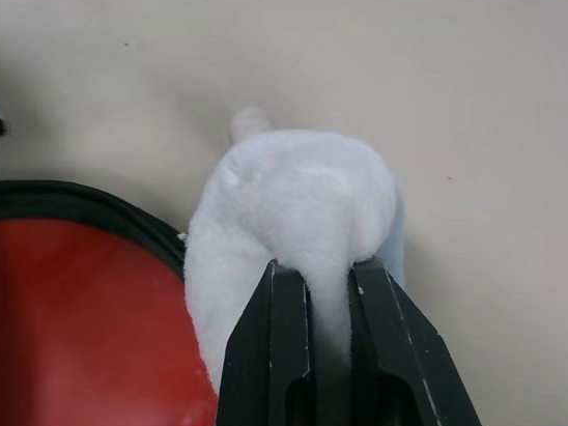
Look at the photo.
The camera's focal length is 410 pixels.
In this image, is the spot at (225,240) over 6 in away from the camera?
No.
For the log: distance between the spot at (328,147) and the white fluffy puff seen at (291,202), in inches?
0.7 in.
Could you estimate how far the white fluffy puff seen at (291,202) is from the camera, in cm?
8.5 cm.
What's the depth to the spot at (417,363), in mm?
63 mm.
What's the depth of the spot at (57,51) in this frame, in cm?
20.4 cm.
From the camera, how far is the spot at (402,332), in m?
0.067 m.
